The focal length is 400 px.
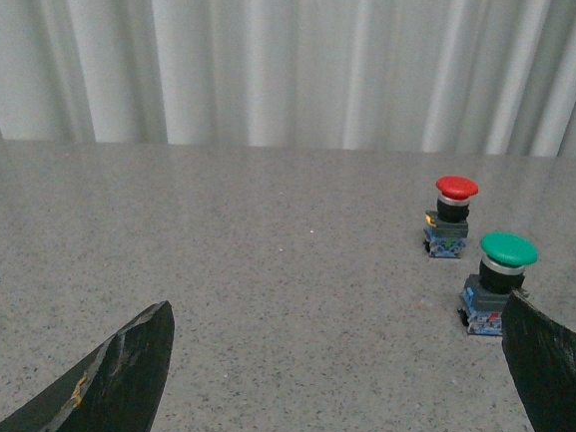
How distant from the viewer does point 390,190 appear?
551 millimetres

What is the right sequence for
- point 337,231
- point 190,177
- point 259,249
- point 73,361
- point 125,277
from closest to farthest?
point 73,361
point 125,277
point 259,249
point 337,231
point 190,177

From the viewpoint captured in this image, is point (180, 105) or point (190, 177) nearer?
point (190, 177)

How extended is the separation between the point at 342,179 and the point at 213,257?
0.26m

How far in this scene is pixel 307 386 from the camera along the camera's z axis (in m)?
0.26

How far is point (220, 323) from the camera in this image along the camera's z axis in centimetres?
31.1

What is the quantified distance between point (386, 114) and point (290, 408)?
0.57 metres

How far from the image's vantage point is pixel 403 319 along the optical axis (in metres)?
0.32

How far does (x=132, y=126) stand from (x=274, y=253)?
1.516ft

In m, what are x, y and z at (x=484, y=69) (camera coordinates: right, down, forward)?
(0.324, -0.241, 0.653)

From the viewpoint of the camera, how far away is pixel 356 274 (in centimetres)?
37.1

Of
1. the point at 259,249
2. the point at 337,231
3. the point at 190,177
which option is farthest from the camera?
the point at 190,177

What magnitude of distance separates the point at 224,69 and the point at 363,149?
277mm

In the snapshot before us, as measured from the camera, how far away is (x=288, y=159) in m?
0.67

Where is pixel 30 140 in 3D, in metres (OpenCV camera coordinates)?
(-0.475, -0.140, 0.739)

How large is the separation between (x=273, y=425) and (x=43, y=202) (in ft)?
1.41

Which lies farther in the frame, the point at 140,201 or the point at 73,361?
the point at 140,201

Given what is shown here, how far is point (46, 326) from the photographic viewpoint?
12.05 inches

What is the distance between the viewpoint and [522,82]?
0.64 m

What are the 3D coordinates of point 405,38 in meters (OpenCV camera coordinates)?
(0.190, -0.286, 0.643)

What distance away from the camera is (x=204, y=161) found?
2.134 feet

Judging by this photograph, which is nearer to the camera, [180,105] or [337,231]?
[337,231]

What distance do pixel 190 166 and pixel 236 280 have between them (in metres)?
0.32
